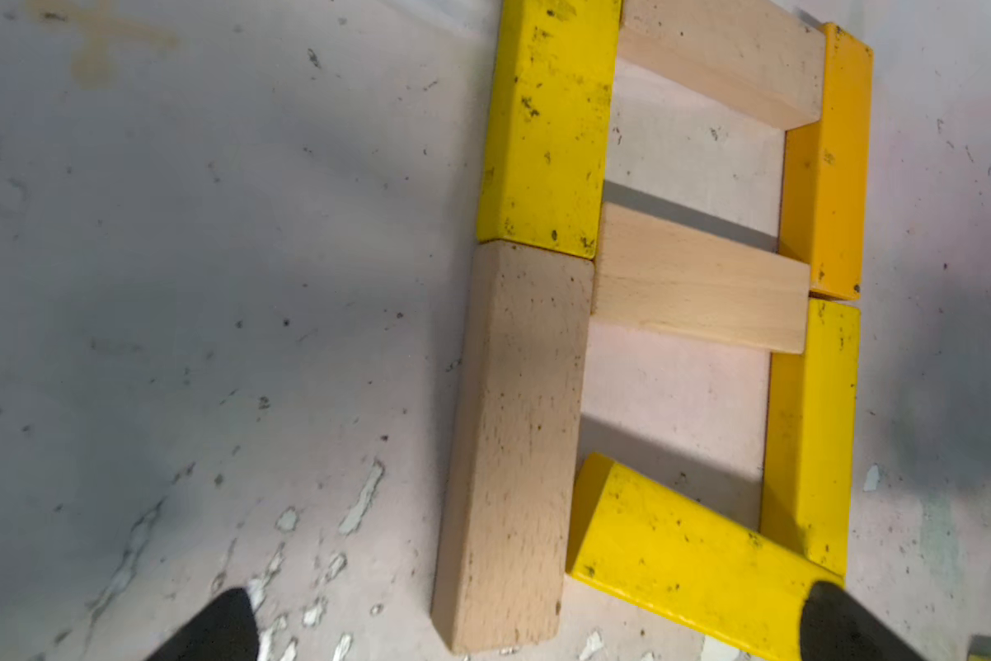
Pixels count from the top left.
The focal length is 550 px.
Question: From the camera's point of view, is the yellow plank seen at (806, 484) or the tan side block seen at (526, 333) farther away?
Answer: The yellow plank is deeper.

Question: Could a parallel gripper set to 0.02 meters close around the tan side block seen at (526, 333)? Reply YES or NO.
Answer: NO

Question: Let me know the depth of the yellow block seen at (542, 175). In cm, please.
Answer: Around 13.9 centimeters.

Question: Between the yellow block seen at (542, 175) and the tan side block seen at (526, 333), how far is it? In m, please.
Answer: Somewhere around 0.037 meters.

